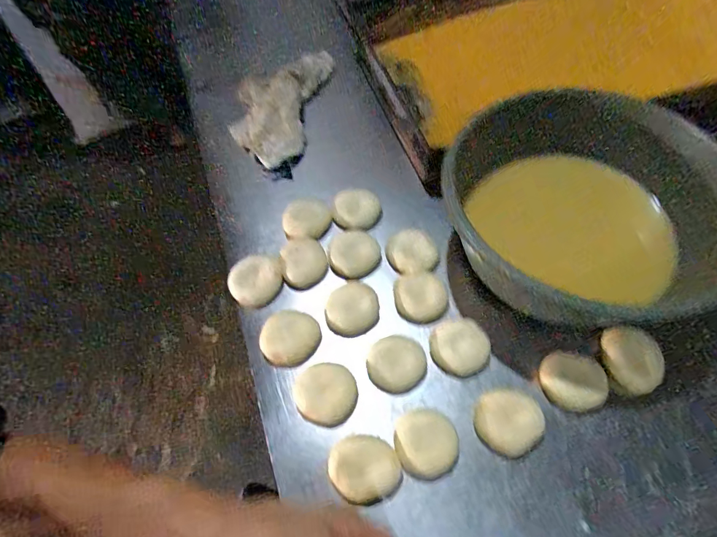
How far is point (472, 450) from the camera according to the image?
0.41m

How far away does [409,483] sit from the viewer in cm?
39.9

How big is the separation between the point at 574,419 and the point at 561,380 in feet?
0.14

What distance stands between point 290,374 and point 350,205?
8.96 inches

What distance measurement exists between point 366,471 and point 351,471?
0.01m

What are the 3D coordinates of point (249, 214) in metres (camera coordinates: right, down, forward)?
(-0.158, -0.078, 0.608)

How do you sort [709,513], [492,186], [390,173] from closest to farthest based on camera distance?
[709,513]
[492,186]
[390,173]

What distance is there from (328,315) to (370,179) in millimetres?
238

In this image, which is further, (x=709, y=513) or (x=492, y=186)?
(x=492, y=186)

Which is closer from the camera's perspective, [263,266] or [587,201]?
[263,266]

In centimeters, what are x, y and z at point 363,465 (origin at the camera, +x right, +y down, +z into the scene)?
(0.4, 18.8, 39.9)

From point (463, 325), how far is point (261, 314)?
0.23 metres

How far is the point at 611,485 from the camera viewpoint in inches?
15.85

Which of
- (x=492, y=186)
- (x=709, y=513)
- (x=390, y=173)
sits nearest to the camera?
(x=709, y=513)

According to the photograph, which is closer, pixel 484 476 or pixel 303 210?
pixel 484 476

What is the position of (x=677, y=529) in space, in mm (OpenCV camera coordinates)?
(293, 240, 384)

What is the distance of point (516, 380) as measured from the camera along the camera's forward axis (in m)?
0.45

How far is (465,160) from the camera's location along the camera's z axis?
0.53 metres

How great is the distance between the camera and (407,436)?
411 mm

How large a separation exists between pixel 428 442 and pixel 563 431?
0.14 meters

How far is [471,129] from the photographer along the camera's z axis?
1.644ft

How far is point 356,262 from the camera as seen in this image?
0.53 metres

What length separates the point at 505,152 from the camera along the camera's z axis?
0.54 metres
